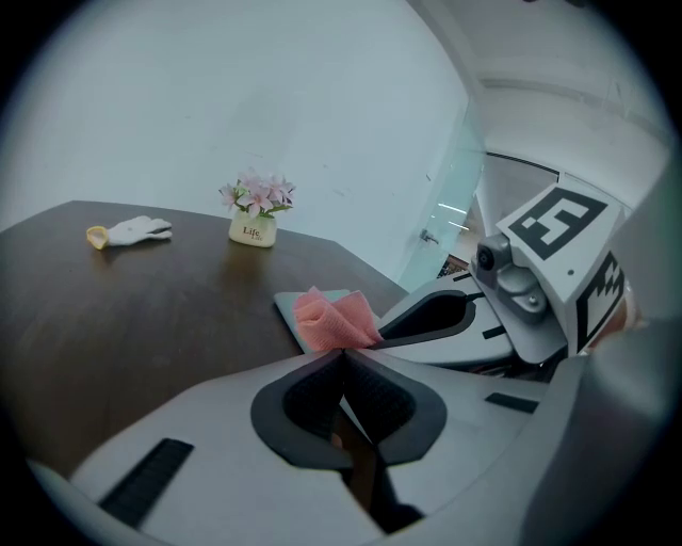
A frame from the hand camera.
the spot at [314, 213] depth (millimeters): 741
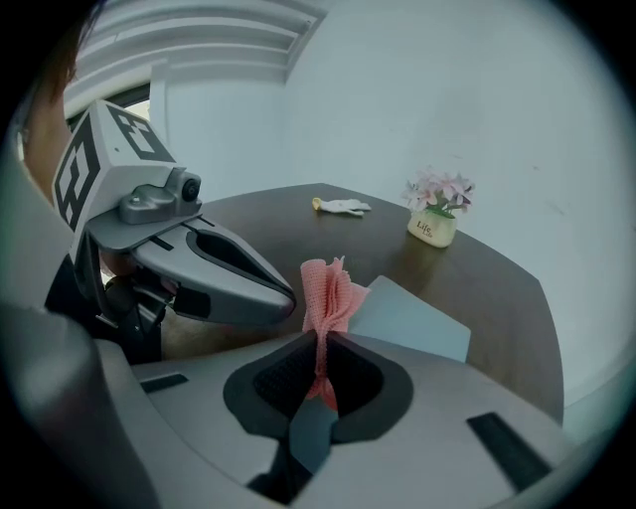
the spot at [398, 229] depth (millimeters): 421
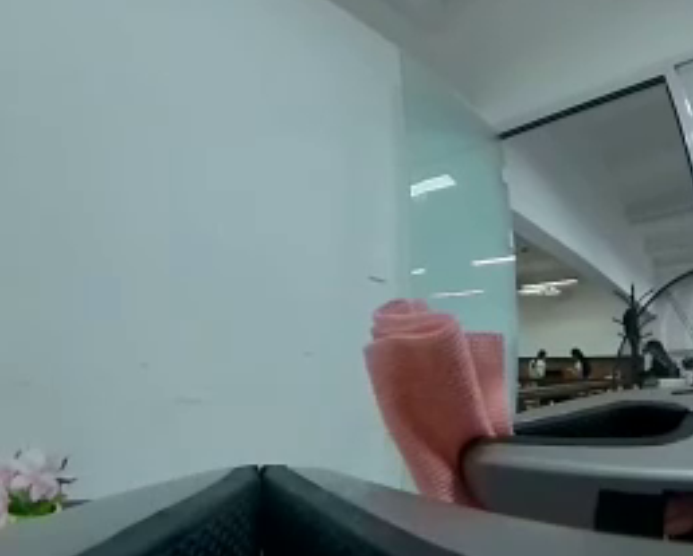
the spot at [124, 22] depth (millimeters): 969
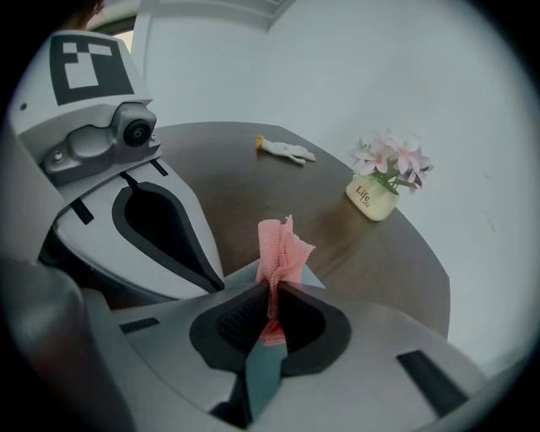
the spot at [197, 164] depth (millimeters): 264
